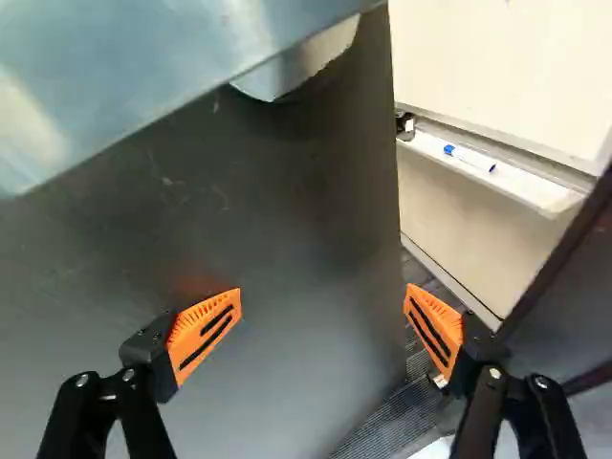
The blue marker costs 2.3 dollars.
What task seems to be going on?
Unclear from this view

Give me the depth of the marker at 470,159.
Approx. 49.7 centimeters

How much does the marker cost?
2.3 dollars

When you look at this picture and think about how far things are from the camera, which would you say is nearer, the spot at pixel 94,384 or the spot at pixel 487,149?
The spot at pixel 94,384

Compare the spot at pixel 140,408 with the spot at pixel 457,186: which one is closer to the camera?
The spot at pixel 140,408

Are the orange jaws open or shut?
The orange jaws are open.

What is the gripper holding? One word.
Nothing

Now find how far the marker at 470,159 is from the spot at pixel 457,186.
Approx. 29.6 centimeters

